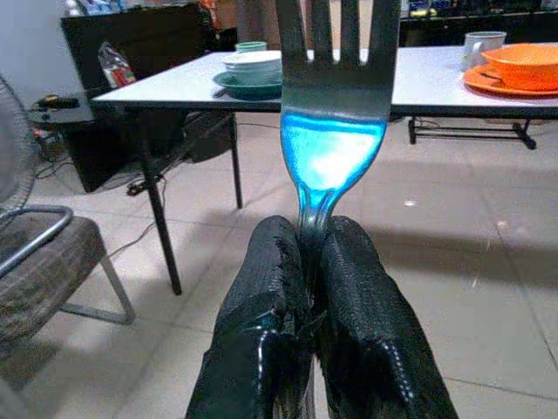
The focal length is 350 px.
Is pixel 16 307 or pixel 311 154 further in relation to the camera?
pixel 16 307

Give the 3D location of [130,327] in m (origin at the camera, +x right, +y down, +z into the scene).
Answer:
(-0.443, 0.365, 1.063)

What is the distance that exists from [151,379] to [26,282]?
394 millimetres

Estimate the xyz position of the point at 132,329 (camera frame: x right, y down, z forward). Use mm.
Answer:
(-435, 368, 1056)

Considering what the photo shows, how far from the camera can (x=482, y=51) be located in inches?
30.05

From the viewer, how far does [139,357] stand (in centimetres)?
97.5

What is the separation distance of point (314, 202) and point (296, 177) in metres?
0.011

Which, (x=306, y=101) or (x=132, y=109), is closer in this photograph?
(x=306, y=101)

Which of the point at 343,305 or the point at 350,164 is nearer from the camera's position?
the point at 343,305

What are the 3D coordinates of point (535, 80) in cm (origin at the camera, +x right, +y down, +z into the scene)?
(44.1, -21.5, 59.5)

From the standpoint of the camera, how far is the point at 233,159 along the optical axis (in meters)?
1.407

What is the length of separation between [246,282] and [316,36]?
0.274 ft

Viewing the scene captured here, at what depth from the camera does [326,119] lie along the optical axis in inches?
4.29

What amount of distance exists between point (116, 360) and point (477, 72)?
112.8cm

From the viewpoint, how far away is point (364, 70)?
0.107 metres

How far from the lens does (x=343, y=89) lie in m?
0.109

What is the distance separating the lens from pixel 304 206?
0.326 feet

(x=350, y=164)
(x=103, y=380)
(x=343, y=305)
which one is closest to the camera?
(x=343, y=305)

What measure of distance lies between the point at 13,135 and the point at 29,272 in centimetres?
29.6

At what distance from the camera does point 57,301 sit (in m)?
0.808

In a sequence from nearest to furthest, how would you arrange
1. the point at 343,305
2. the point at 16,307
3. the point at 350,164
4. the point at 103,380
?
the point at 343,305
the point at 350,164
the point at 16,307
the point at 103,380

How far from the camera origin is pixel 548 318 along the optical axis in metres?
0.968
